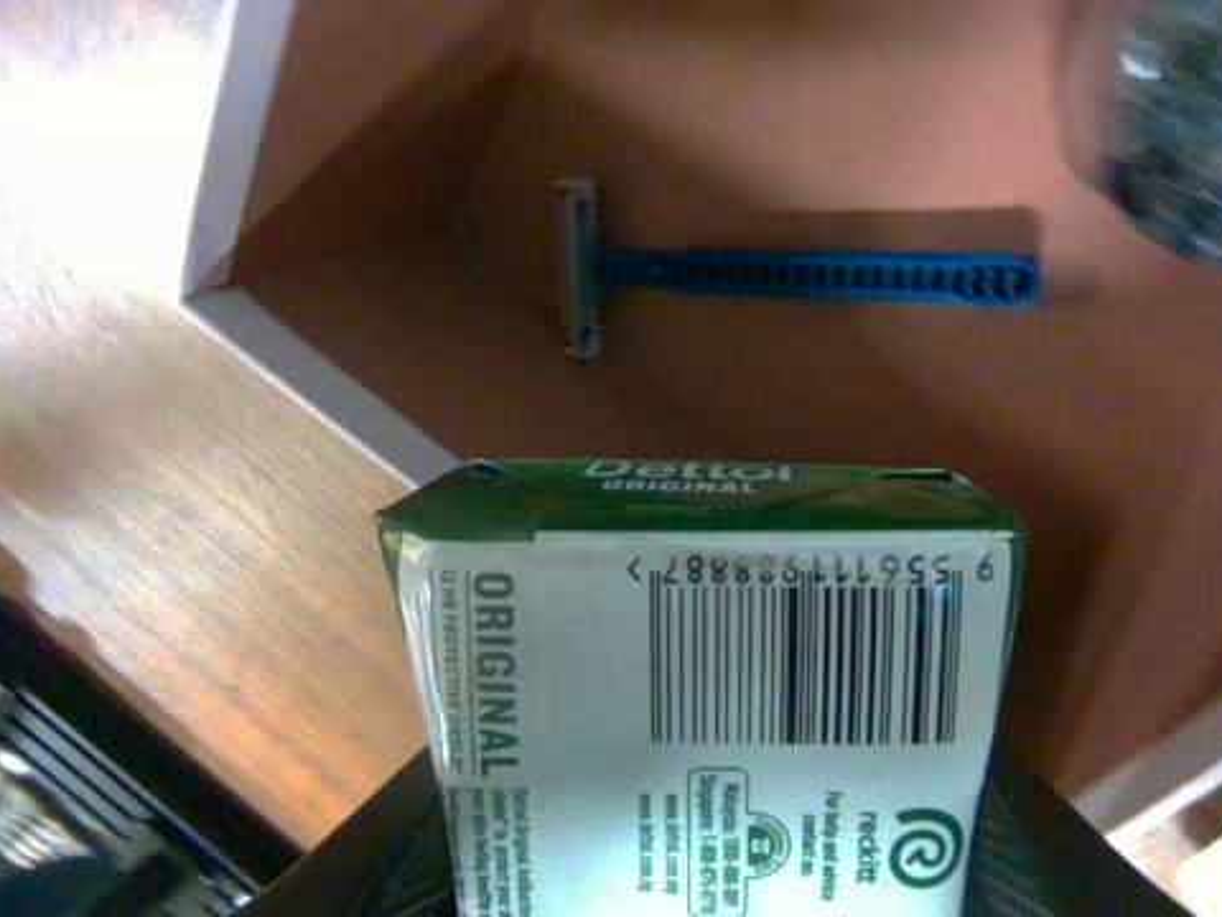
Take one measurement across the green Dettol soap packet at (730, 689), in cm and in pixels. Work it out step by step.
True span: about 4.8 cm
Endpoints: (421, 689), (999, 689)
Apparent span = 999 - 421 = 578 px
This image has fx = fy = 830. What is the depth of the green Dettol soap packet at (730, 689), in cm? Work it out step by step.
Distance from the camera = focal length * true span / apparent span = 830 * 4.8 / 578 = 6.9 cm
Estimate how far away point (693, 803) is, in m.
0.070
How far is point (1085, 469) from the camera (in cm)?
20.1
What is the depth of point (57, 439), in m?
0.332
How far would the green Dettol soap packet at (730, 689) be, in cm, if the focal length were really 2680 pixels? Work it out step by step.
Distance from the camera = focal length * true span / apparent span = 2680 * 4.8 / 578 = 22.3 cm
